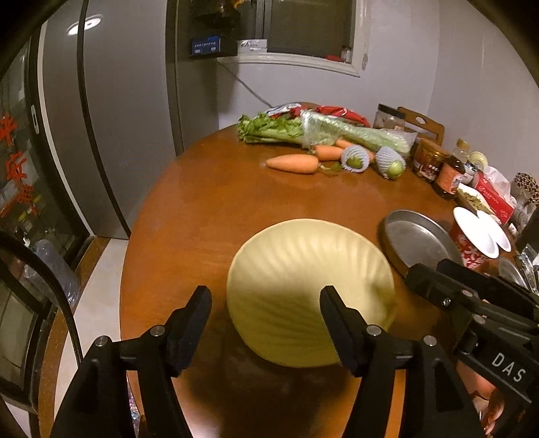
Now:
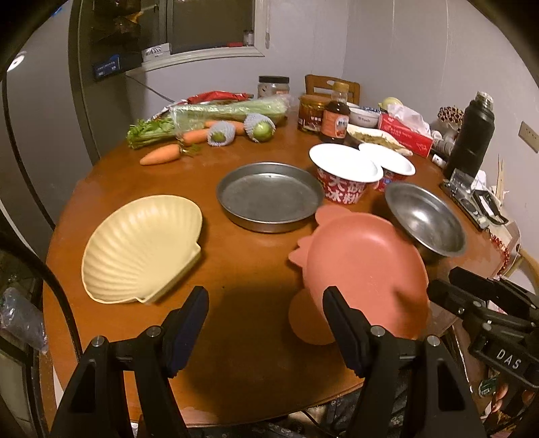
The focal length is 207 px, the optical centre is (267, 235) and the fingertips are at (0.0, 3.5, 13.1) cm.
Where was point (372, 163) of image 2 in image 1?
[488, 235]
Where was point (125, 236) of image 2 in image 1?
[291, 263]
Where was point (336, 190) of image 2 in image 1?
[468, 258]
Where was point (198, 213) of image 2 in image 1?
[383, 260]
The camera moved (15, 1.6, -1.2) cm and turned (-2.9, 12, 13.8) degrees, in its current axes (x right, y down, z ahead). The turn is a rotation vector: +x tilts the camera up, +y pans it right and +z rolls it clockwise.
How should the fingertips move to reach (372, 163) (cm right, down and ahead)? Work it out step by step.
Match in image 1: (488, 235)
Lens distortion: too large to triangulate
Estimated depth: about 26.7 cm
Right of the camera: about 15.6 cm
Down from the camera: about -10.8 cm
Offset = (right, down, depth) - fingertips = (15.6, -10.8, 26.7) - (0.0, 3.5, 13.1) = (15.6, -14.3, 13.6) cm
Between the fingers? no
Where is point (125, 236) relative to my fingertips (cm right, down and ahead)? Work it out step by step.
Match in image 1: (291, 263)
Lens distortion: too large to triangulate
Estimated depth: about 20.5 cm
Right of the camera: about -17.0 cm
Down from the camera: about 0.1 cm
Offset = (right, down, depth) - fingertips = (-17.0, 0.1, 20.5) - (0.0, 3.5, 13.1) = (-17.0, -3.4, 7.4) cm
Between the fingers? no
